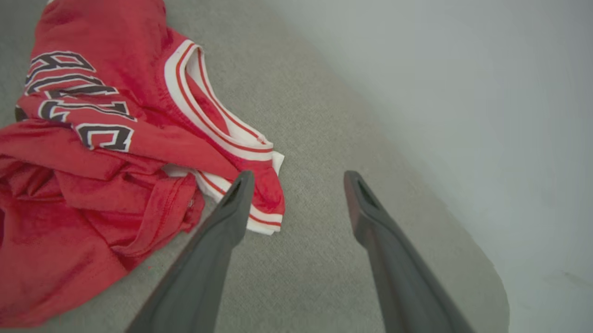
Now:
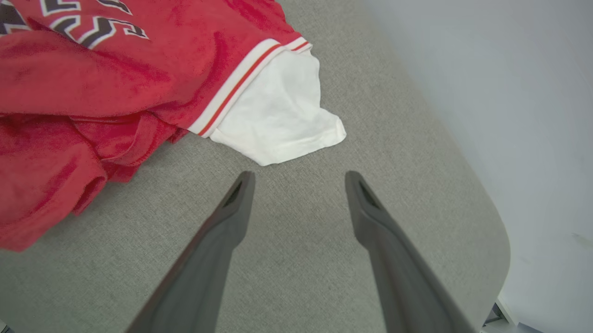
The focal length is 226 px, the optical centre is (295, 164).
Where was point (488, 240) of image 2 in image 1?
[483, 285]
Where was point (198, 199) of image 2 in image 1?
hidden
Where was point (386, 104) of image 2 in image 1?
[367, 159]
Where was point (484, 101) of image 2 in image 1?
[452, 153]
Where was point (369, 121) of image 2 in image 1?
hidden
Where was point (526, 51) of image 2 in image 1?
[478, 109]
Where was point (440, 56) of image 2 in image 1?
[407, 117]
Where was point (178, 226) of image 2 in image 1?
hidden
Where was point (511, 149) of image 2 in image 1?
[485, 193]
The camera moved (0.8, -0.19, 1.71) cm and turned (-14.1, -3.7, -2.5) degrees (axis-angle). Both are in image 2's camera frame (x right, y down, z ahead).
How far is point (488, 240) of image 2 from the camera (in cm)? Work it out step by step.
Match in image 1: (483, 285)
Lens distortion: too large to triangulate
Depth ≈ 34.6 cm
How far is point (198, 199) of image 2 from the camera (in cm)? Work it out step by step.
Match in image 1: hidden, so can't triangulate
Depth ≈ 20.4 cm
